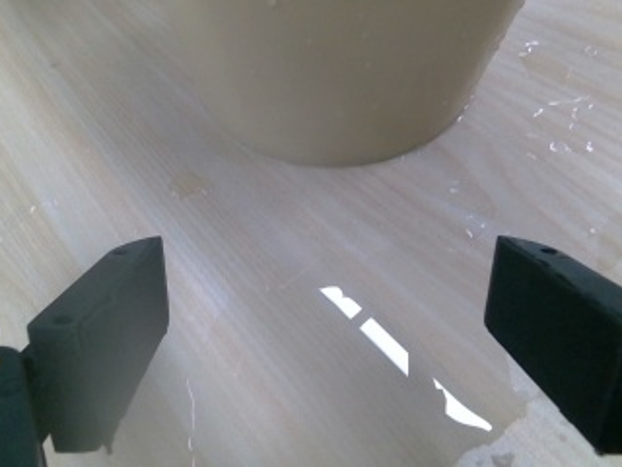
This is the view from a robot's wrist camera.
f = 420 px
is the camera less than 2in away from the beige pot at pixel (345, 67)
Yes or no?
no
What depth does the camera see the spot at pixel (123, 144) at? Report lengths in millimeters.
186mm
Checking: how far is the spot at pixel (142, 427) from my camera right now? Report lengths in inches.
5.2in
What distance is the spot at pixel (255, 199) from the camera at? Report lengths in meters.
0.171m
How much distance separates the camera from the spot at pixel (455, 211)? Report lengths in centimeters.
16.6cm
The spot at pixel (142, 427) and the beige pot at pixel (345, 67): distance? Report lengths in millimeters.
130mm
